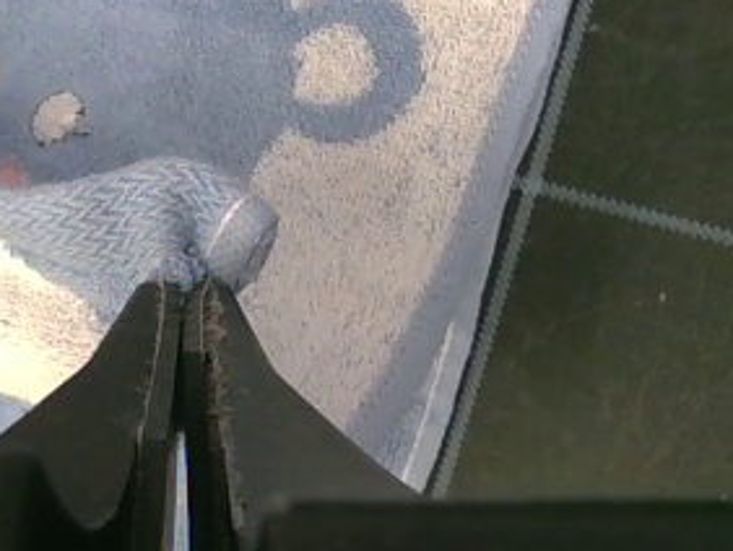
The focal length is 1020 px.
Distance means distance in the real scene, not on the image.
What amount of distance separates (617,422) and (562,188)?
5.0 cm

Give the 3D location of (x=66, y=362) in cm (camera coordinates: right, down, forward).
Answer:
(-4.6, 1.4, 15.4)

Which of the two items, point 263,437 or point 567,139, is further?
point 567,139

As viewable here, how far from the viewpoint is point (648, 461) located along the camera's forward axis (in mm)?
222

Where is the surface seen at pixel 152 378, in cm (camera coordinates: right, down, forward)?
(-2.2, 1.1, 10.5)

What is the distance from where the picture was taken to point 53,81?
243 millimetres

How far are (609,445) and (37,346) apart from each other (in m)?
0.124

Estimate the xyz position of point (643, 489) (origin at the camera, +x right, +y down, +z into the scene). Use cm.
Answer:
(5.5, 4.3, 22.3)

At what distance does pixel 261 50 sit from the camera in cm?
23.1

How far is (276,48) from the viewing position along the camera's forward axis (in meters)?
0.230

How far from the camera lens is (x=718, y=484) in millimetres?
219

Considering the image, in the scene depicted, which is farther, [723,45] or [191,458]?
[723,45]

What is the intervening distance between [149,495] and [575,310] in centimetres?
15.9

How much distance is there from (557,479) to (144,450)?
155mm

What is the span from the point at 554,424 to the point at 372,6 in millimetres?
98

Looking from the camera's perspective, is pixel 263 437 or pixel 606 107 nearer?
pixel 263 437

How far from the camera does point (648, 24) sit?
0.219 metres

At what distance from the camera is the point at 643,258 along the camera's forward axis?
22.1 centimetres

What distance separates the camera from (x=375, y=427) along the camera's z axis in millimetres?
222

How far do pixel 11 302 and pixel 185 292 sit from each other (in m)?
0.034

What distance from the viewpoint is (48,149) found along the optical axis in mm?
241

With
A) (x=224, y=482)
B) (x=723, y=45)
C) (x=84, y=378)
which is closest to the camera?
(x=224, y=482)

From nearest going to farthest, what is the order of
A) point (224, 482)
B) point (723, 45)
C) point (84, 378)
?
1. point (224, 482)
2. point (84, 378)
3. point (723, 45)
